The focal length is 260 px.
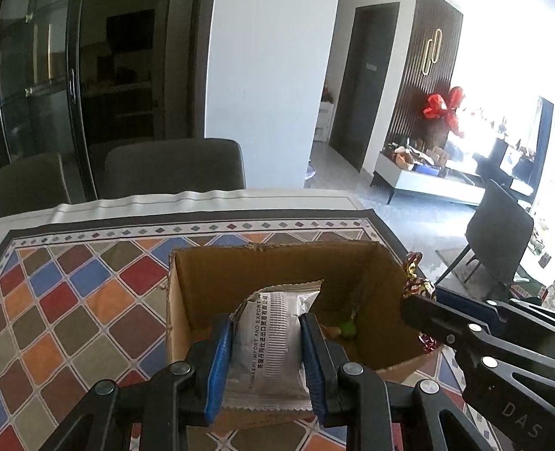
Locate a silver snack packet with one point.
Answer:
(271, 343)

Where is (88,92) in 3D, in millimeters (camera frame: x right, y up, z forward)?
(-2276, 1747, 2263)

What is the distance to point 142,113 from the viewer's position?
2.592m

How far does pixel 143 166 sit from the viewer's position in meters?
0.572

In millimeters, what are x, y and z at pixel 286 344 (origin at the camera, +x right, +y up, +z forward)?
(4, -47, 94)

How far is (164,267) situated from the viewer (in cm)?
40.2

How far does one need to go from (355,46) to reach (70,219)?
3.511 meters

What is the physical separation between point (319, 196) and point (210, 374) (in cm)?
62.8

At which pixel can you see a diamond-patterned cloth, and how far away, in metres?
(59, 305), 0.292 metres

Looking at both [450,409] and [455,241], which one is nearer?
[450,409]

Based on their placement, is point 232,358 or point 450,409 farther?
point 232,358

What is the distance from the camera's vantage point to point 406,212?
2249mm

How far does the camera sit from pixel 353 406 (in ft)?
0.196

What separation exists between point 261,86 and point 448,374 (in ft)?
4.297

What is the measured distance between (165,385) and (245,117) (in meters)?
1.326

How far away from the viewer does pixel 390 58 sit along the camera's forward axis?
2040mm

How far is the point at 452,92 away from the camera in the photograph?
1992 millimetres

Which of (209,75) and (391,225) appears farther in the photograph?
(391,225)

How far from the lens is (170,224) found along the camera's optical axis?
0.497 meters

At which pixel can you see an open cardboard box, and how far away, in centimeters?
(269,258), 25.8 centimeters
